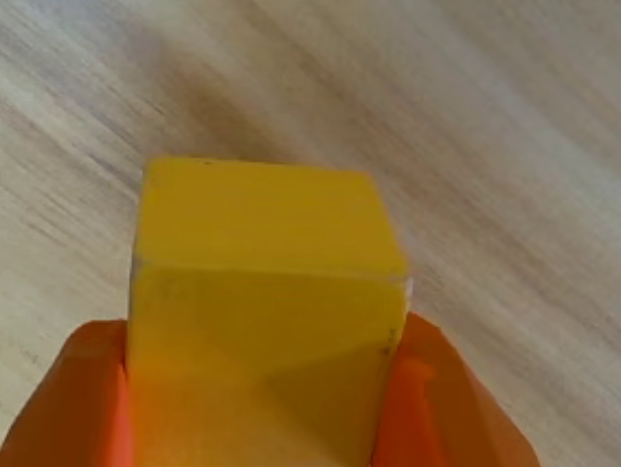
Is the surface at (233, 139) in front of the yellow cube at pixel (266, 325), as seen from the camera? No.
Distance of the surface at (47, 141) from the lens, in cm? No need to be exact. 17 cm.
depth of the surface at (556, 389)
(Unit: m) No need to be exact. 0.21 m.
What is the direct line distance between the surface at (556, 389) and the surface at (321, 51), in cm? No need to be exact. 10 cm.
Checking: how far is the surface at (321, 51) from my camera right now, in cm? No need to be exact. 16 cm.
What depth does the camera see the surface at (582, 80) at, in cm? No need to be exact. 17 cm.
